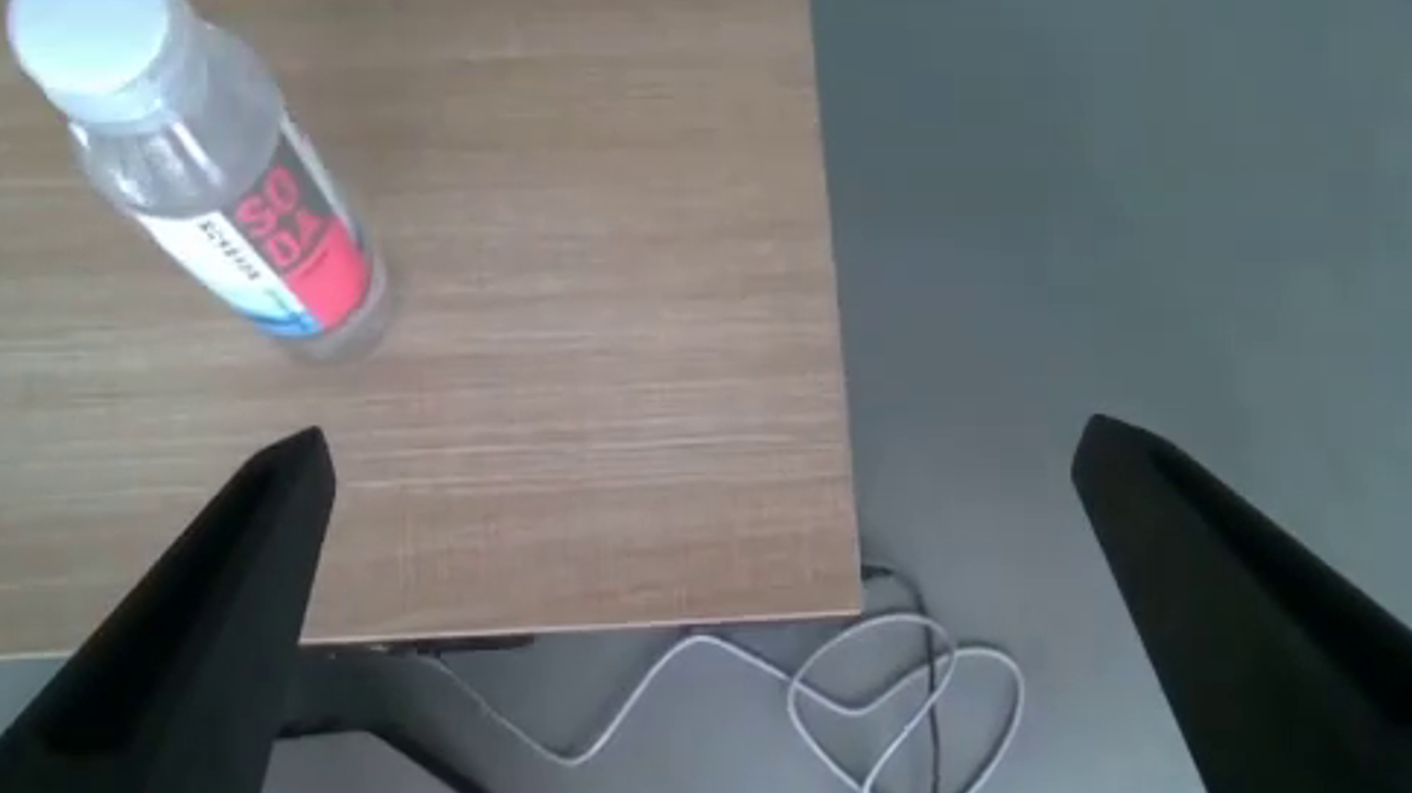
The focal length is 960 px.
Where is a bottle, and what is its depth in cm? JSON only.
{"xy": [196, 155], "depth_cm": 24.3}
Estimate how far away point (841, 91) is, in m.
1.236
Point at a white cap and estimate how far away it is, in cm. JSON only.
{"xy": [106, 36], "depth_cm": 21.4}
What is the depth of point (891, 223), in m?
1.222
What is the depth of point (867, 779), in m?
1.146
